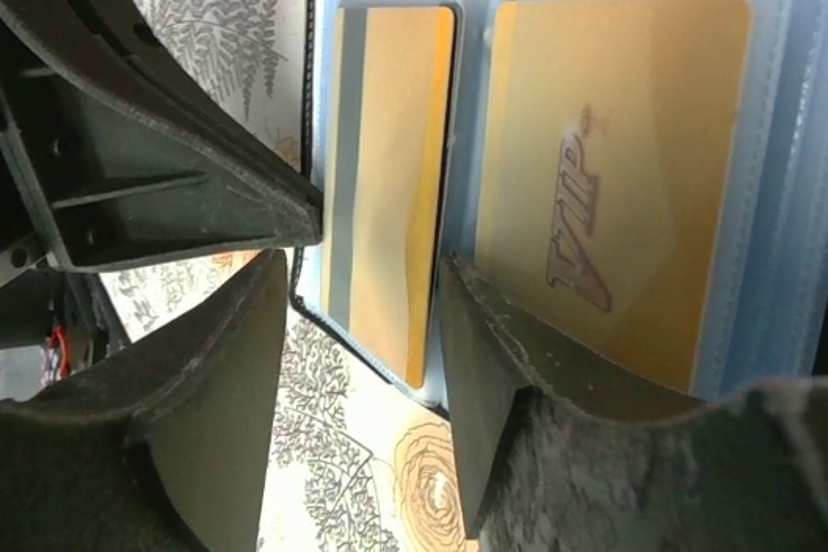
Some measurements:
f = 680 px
1. To place a caption next to the wallet at column 664, row 129 outside the gap between the wallet at column 664, row 129 and the gripper, should it sit to the right or left of the wallet at column 664, row 129?
right
2. Would shoving the wallet at column 664, row 129 rightward bring it closer to the middle of the picture?
no
3. Is it true that the gold card at column 613, row 93 is anywhere but the right half of the image?
no
